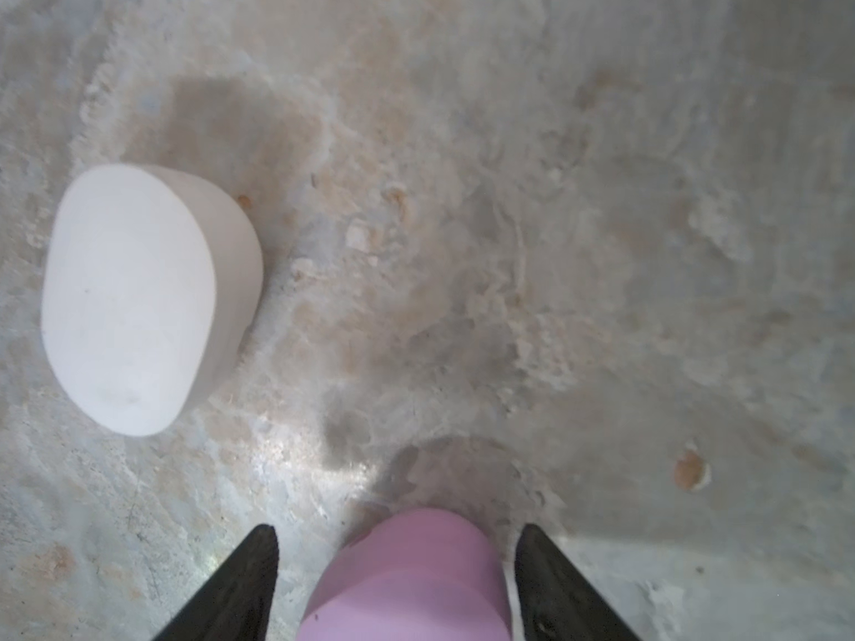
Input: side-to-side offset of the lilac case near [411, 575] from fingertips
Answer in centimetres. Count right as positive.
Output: +0.4
